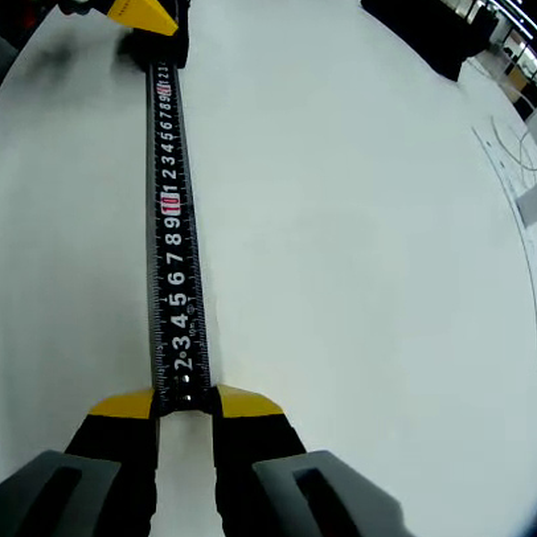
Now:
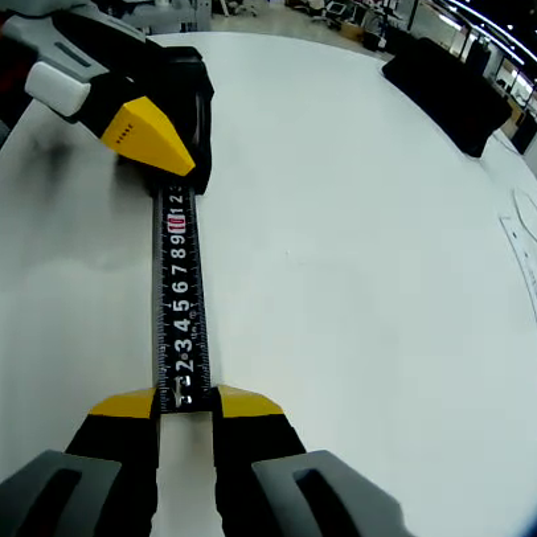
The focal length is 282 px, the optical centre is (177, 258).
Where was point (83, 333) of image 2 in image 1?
[89, 161]
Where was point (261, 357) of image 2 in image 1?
[236, 168]
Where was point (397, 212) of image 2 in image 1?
[359, 93]
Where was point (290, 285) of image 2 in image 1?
[259, 124]
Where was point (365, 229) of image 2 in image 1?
[327, 98]
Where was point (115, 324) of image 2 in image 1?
[115, 151]
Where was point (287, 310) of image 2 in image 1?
[257, 139]
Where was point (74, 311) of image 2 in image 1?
[82, 148]
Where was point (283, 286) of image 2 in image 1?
[253, 124]
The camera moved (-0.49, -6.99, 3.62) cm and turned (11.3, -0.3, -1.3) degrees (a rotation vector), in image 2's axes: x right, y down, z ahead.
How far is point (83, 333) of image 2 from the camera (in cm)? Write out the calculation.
Match in image 1: (89, 161)
Lens distortion: too large to triangulate
Depth by eye ≈ 14.1 cm
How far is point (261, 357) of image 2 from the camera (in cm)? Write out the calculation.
Match in image 1: (236, 168)
Lens distortion: too large to triangulate
Depth by eye ≈ 13.0 cm
